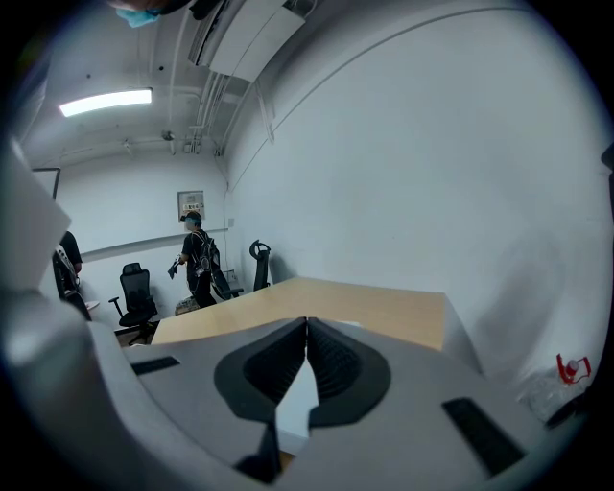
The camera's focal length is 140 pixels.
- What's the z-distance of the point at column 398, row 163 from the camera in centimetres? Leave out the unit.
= 53.0
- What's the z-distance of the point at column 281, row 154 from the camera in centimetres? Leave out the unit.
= 111.6
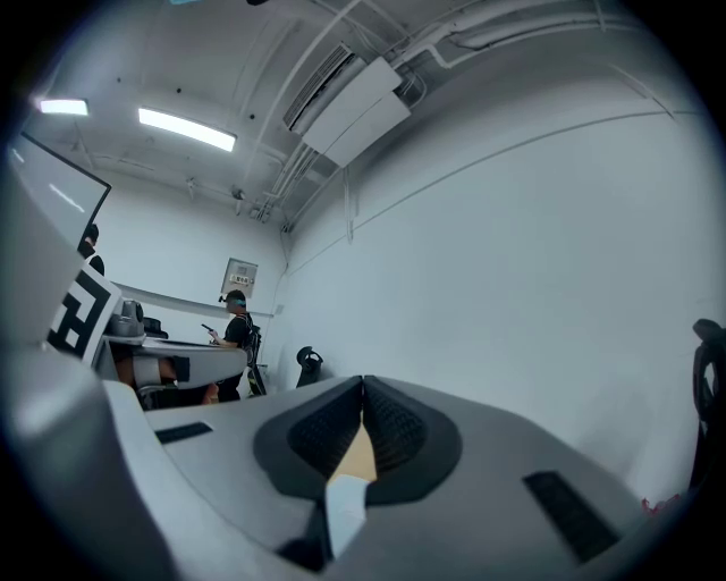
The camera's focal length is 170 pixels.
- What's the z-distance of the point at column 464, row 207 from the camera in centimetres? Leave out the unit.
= 77.9
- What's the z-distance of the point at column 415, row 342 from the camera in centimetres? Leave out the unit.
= 83.2
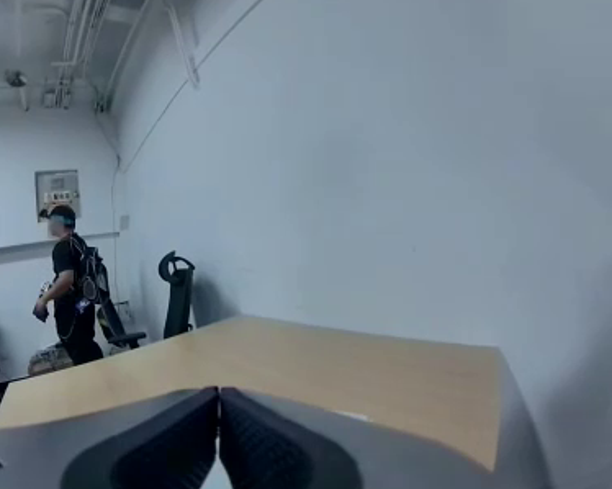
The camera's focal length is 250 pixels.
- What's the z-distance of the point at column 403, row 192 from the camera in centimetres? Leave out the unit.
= 69.0
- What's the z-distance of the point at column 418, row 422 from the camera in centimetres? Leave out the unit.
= 36.8
